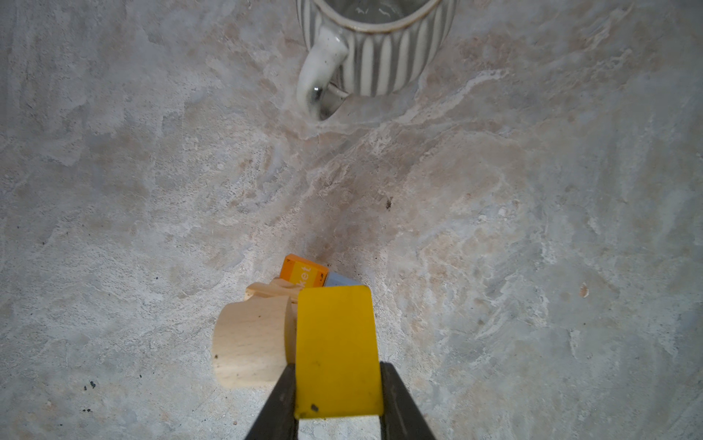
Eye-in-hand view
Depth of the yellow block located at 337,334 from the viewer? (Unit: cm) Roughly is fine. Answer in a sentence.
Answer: The distance from the camera to the yellow block located at 337,334 is 9 cm.
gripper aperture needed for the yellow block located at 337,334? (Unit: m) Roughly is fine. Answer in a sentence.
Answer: In reality, the yellow block located at 337,334 is 0.03 m wide.
